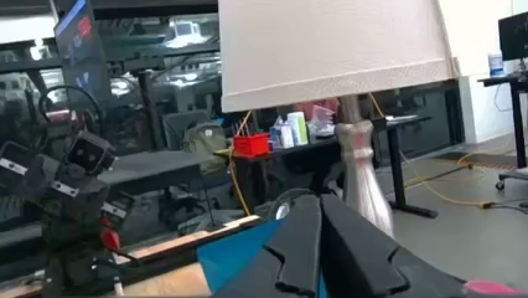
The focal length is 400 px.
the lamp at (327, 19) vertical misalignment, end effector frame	Up 1.4 inches.
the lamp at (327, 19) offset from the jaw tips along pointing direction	8.4 inches.
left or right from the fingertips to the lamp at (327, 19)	Right.
